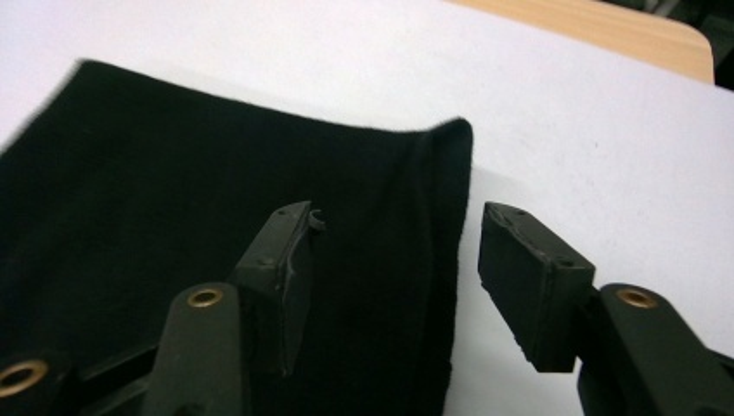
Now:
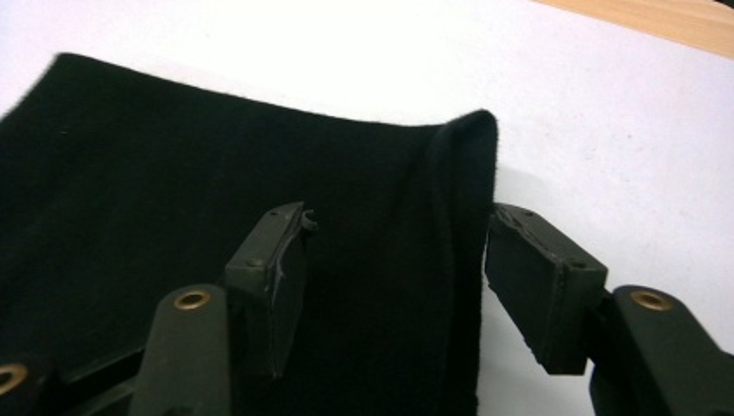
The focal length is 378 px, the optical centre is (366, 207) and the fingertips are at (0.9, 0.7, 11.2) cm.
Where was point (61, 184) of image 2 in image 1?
[82, 178]
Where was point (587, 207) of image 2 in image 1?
[557, 207]
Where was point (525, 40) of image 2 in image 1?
[505, 56]
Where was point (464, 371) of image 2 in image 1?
[440, 338]
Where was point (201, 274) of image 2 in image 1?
[212, 271]
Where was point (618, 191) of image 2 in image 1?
[584, 193]
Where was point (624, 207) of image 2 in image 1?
[588, 207]
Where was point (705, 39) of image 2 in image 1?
[669, 58]
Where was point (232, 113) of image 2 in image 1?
[239, 117]
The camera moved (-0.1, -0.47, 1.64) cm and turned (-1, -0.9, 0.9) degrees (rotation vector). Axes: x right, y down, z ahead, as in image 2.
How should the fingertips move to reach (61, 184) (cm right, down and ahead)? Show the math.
Match in image 1: (82, 178)
Lens distortion: small
Without the rotation = (82, 178) rotated by (1, 0.9, -0.9) degrees = (90, 176)
Disparity in x = 90 - 61 = 29 px
Pixels from centre = 90 - 366 = -276 px
Depth = (focal length * move right - pixels from centre * move ahead) / disparity = (378 * (-0.1) - (-276) * 1.64) / 29 = (-37.8 - (-452.64)) / 29 = 414.84 / 29 = 14.3 cm
Right of the camera: about -11.7 cm
Down from the camera: about -0.9 cm
From the fingertips = (right, down, depth) - fingertips = (-11.7, -0.9, 14.3) - (0.9, 0.7, 11.2) = (-12.6, -1.6, 3.1) cm
If I closed now, would that point be between the fingertips? no
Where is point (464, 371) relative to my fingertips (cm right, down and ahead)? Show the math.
Match in image 1: (440, 338)
Lens distortion: small
Without the rotation = (440, 338) rotated by (1, 0.9, -0.9) degrees = (448, 330)
Disparity in y = 330 - 371 = -41 px
Pixels from centre = 330 - 207 = 123 px
Depth = (focal length * move down - pixels from centre * move ahead) / disparity = (378 * (-0.47) - 123 * 1.64) / (-41) = (-177.66 - 201.72) / (-41) = -379.38 / (-41) = 9.3 cm
Right of the camera = (x - centre x) * depth / focal length = (464 - 366) * 9.3 / 378 = 2.4 cm
Down from the camera = (y - centre y) * depth / focal length = (371 - 207) * 9.3 / 378 = 4.0 cm
From the fingertips = (right, down, depth) - fingertips = (2.4, 4.0, 9.3) - (0.9, 0.7, 11.2) = (1.5, 3.3, -1.9) cm
If I closed now, would that point be between the fingertips? no
